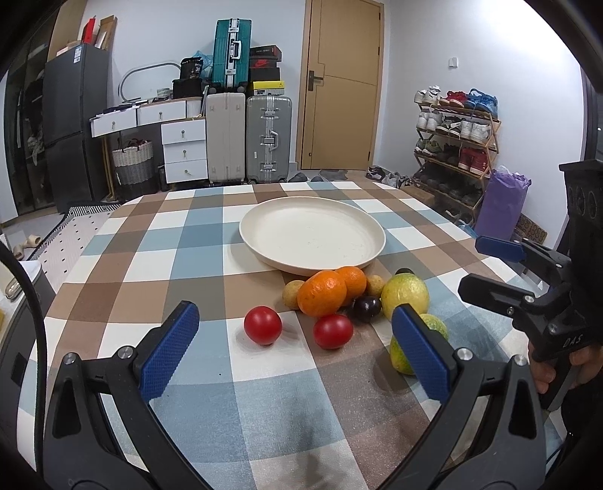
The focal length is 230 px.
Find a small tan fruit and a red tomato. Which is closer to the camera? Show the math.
Small tan fruit: at (290, 293), depth: about 24.8 cm
Red tomato: at (262, 323), depth: about 20.0 cm
Compare the depths: 20.0 < 24.8
Answer: red tomato
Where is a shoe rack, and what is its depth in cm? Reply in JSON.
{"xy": [476, 116], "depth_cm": 122.1}
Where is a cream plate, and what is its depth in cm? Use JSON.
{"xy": [300, 235], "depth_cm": 38.0}
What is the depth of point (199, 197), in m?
0.512
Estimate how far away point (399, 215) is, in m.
0.507
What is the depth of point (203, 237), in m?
0.372
